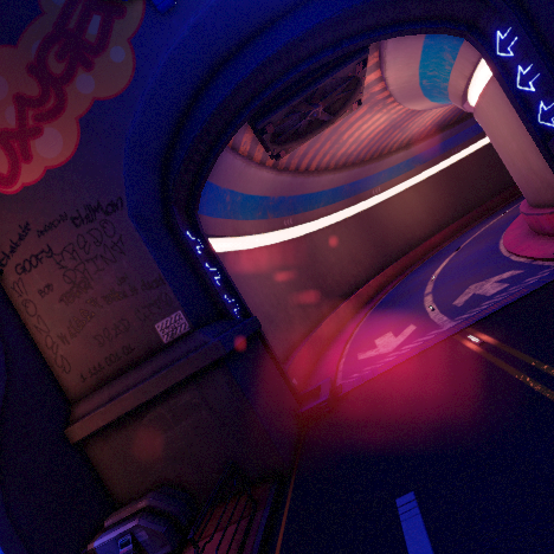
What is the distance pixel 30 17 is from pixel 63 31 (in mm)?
1113

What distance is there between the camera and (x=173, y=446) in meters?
10.6

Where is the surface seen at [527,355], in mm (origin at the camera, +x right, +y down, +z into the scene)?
(6025, 1898, 8783)

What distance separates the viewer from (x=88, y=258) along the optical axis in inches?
446

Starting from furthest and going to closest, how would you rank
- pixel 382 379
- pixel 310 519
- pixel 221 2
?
pixel 382 379 → pixel 221 2 → pixel 310 519

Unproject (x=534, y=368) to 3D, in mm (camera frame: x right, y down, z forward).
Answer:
(5711, 2038, 8083)

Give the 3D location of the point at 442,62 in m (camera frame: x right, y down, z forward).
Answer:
(7.65, -9.88, 17.35)

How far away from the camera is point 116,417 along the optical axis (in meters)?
10.6

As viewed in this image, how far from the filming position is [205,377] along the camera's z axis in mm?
10399

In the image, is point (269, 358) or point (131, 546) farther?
point (269, 358)

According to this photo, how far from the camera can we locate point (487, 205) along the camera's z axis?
45.9 meters

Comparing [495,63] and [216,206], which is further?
[216,206]

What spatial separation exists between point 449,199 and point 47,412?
46228 mm

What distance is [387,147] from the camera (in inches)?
1504

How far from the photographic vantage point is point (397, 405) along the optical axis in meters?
10.3

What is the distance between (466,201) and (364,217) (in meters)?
16.6

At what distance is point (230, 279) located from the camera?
15573 mm

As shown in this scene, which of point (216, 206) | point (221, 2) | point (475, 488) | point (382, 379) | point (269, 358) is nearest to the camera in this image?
point (475, 488)

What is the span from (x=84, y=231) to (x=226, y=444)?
24.0 feet

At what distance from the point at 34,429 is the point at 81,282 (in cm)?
407

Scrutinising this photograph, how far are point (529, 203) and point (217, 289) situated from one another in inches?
736

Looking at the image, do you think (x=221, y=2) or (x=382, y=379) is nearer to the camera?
(x=221, y=2)

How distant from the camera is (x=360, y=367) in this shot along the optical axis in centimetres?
1574
